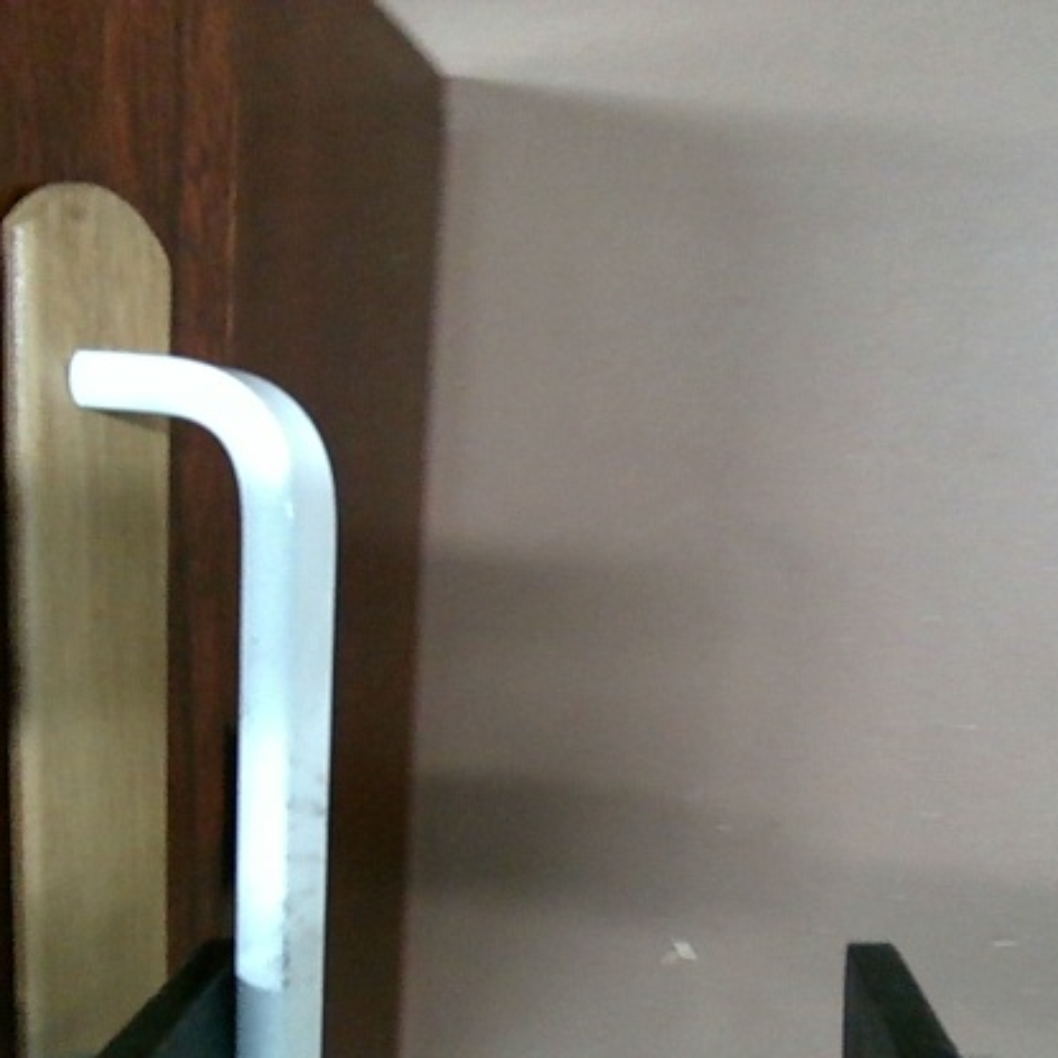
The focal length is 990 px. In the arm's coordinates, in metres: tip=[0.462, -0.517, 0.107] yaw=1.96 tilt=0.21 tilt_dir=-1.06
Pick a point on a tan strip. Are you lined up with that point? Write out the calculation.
Tan strip: at (87, 639)
Where the gripper would land: (664, 795)
Gap right in the image ≈ -0.064 m
Gap up in the image ≈ 0.062 m
Image right, in the arm's axes = (cos(yaw), sin(yaw)) = (cos(1.96), sin(1.96)) = (-0.379, 0.925)
Image up, in the arm's axes = (-sin(yaw), cos(yaw)) = (-0.925, -0.379)
Move = gap right · image right + gap up · image up = -0.064 · (-0.379, 0.925) + 0.062 · (-0.925, -0.379) = (-0.033, -0.083) m
Goal = tip + move = (0.462, -0.517) + (-0.033, -0.083) = (0.429, -0.600) m
Length of the move = √((-0.033)² + (-0.083)²) = 0.089 m
Lined up (within 0.02 m)? 0.089 ≥ 0.02, so no
